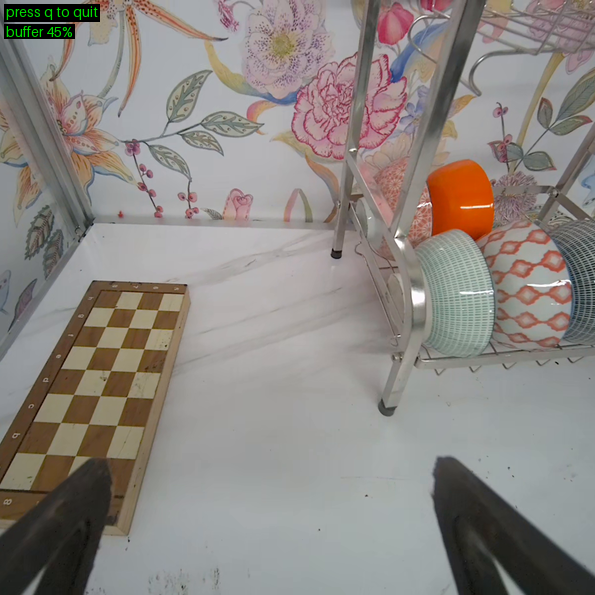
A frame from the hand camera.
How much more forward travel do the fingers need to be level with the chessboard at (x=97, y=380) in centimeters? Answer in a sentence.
In the pointing direction, the distance still to close between the jaws and the chessboard at (x=97, y=380) is 19.1 centimetres.
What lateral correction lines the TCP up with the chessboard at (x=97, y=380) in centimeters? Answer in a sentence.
The lateral offset of the chessboard at (x=97, y=380) from the gripper fingertips is 17.0 centimetres left.
